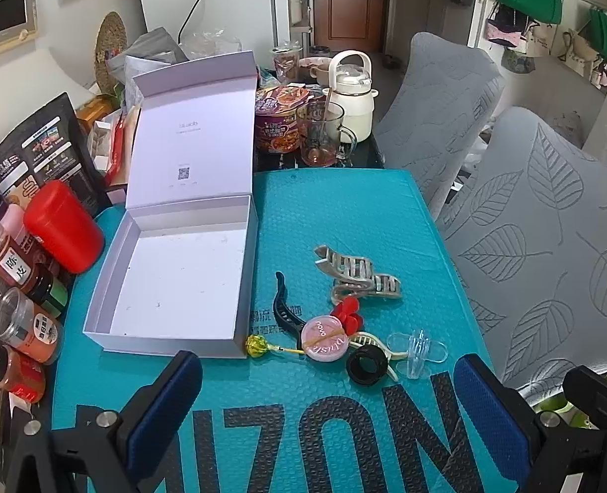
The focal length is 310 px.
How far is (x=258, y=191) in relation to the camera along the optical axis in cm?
51.1

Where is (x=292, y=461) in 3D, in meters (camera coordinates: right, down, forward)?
(-0.016, 0.228, 0.266)

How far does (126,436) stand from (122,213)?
1.825ft

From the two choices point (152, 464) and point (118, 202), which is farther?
point (118, 202)

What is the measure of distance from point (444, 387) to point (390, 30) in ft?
12.781

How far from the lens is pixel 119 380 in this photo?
327 millimetres

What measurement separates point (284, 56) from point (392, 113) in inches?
15.33

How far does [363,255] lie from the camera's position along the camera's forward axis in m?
0.427

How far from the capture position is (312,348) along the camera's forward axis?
0.316 meters

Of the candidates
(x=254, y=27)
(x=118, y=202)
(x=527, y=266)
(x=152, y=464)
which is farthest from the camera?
(x=254, y=27)

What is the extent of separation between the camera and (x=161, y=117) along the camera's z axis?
1.511 feet

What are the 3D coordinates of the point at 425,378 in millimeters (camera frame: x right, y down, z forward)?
(143, 155, 313)

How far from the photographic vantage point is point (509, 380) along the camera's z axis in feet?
1.189

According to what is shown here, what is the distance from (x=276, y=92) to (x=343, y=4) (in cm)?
349.8

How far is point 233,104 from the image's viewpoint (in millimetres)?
456

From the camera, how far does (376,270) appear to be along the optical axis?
16.11 inches

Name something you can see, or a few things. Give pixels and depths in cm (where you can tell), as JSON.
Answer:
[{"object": "black ring", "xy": [365, 363]}, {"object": "black clip", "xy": [285, 316], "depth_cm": 36.6}, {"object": "pink round tin", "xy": [324, 338], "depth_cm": 32.3}, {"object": "noodle cup", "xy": [279, 117], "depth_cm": 53.1}, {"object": "teal mat", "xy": [276, 425], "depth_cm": 29.3}, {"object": "open white box", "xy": [177, 286], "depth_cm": 41.1}]

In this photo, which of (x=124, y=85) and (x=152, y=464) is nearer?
(x=152, y=464)
